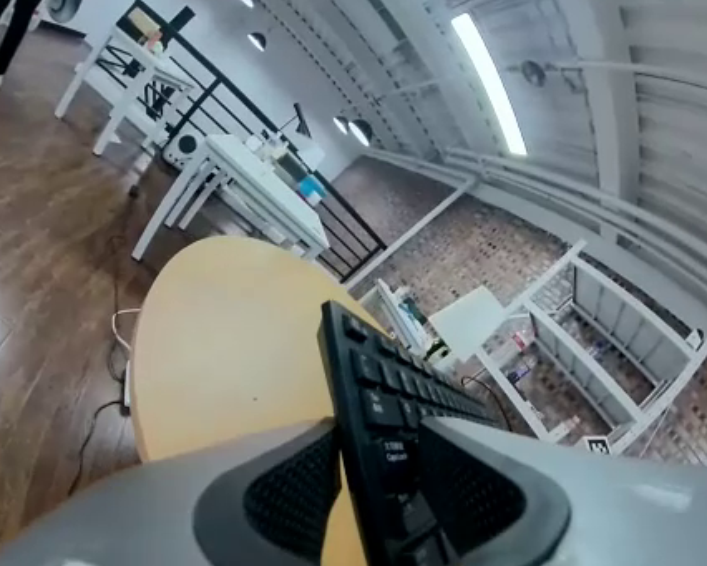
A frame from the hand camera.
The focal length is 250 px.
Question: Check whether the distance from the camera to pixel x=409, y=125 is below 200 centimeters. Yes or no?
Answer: No

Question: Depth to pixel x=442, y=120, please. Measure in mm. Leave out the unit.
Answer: 3334

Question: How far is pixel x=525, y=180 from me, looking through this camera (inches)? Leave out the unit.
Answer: 90.4

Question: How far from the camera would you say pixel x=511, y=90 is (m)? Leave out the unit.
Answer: 1.921

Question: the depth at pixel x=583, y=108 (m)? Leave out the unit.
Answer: 1.358

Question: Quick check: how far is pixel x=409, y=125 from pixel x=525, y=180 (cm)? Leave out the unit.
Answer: 270.3

